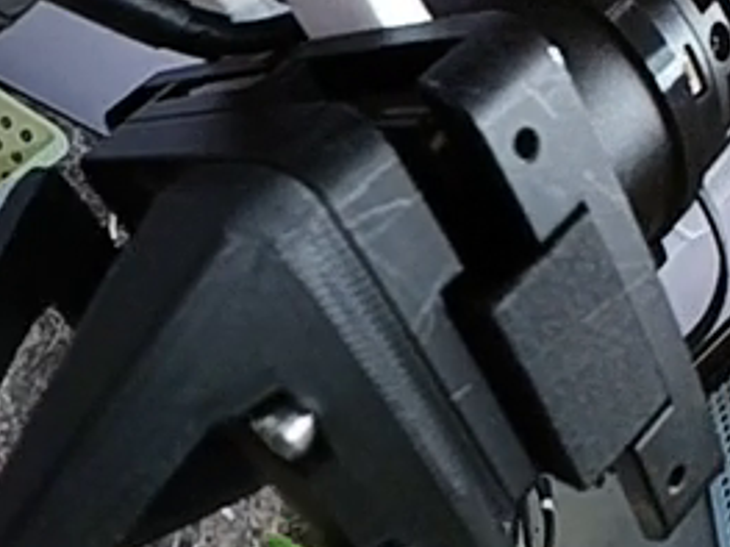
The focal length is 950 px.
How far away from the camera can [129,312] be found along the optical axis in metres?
0.085

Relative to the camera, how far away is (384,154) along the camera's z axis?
84 mm

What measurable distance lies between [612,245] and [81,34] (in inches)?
27.73

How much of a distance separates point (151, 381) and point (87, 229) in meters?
0.068

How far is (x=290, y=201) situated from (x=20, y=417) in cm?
39.6

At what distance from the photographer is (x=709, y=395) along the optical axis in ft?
2.924

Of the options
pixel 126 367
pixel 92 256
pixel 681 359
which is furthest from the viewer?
pixel 92 256

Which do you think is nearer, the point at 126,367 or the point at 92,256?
the point at 126,367

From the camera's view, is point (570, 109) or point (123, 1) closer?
point (570, 109)

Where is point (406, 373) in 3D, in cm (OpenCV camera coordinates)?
(0.4, 0.9, 8.9)

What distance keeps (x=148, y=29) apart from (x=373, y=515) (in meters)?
0.065

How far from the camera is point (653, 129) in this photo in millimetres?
130

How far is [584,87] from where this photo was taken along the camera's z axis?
0.403 feet

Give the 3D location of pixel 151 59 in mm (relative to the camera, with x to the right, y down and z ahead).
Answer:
(-166, -173, 736)

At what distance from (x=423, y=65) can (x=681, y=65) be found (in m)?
0.052

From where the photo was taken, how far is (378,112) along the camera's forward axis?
95 millimetres

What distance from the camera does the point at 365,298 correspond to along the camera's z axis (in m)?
0.085

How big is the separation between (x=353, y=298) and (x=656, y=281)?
0.118 ft

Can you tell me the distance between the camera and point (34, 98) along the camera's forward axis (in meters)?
0.757

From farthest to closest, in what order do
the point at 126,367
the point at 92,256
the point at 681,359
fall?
1. the point at 92,256
2. the point at 681,359
3. the point at 126,367

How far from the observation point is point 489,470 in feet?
0.317

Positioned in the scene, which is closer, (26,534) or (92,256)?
(26,534)

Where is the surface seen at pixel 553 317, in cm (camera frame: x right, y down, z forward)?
(1.8, 0.4, 9.2)
